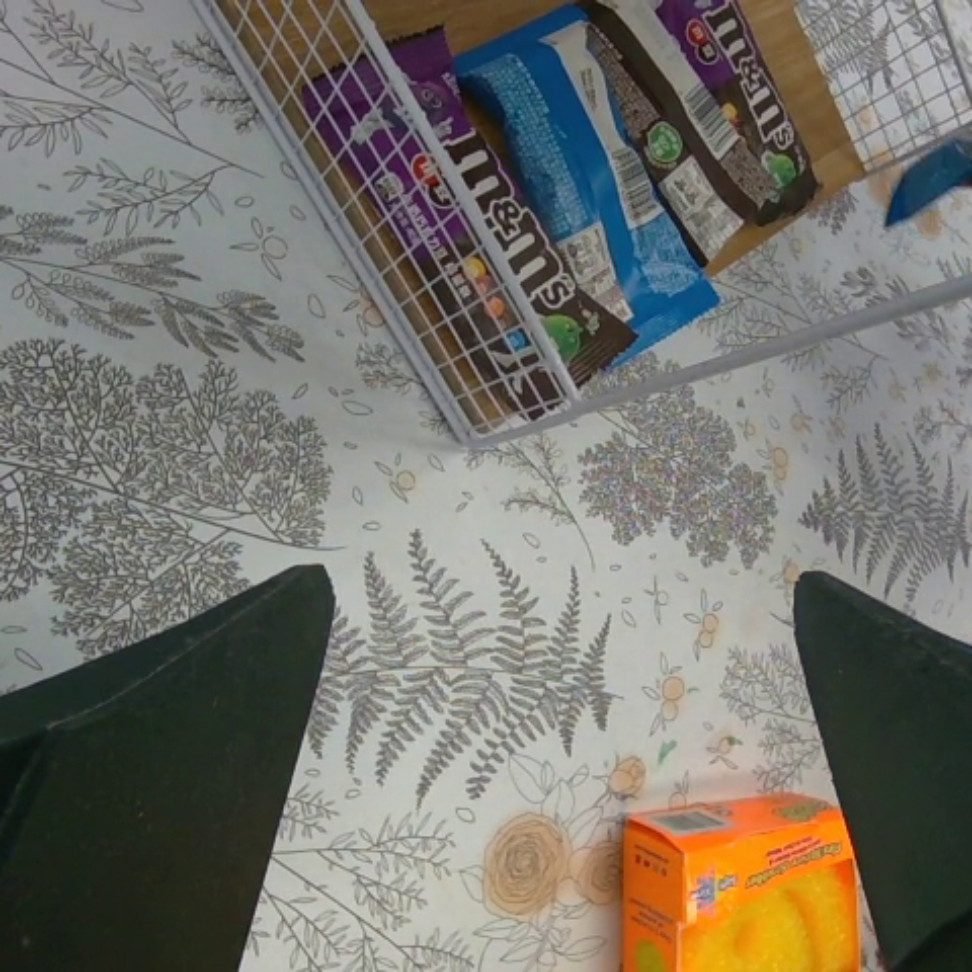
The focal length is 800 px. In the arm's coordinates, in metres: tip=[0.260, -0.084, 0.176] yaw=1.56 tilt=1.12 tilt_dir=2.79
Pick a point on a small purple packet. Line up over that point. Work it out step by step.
Small purple packet: pixel (711, 31)
Where the gripper would land: (308, 594)
Gap right in the picture ≈ 0.157 m
Gap up in the picture ≈ 0.258 m
Picture right, in the arm's axes = (cos(yaw), sin(yaw)) = (cos(1.56), sin(1.56)) = (0.011, 1.000)
Picture up, in the arm's axes = (-sin(yaw), cos(yaw)) = (-1.000, 0.011)
Move = gap right · picture right + gap up · picture up = 0.157 · (0.011, 1.000) + 0.258 · (-1.000, 0.011) = (-0.256, 0.160) m
Goal = tip + move = (0.260, -0.084) + (-0.256, 0.160) = (0.004, 0.076) m
Length of the move = √((-0.256)² + 0.160²) = 0.302 m
Lined up before the move (within 0.02 m)? 0.302 ≥ 0.02, so no
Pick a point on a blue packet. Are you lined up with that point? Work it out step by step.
Blue packet: pixel (535, 79)
Where the gripper would land: (308, 594)
Gap right in the picture ≈ 0.061 m
Gap up in the picture ≈ 0.193 m
Picture right, in the arm's axes = (cos(yaw), sin(yaw)) = (cos(1.56), sin(1.56)) = (0.011, 1.000)
Picture up, in the arm's axes = (-sin(yaw), cos(yaw)) = (-1.000, 0.011)
Move = gap right · picture right + gap up · picture up = 0.061 · (0.011, 1.000) + 0.193 · (-1.000, 0.011) = (-0.192, 0.063) m
Goal = tip + move = (0.260, -0.084) + (-0.192, 0.063) = (0.068, -0.021) m
Length of the move = √((-0.192)² + 0.063²) = 0.202 m
Lined up (within 0.02 m)? 0.202 ≥ 0.02, so no
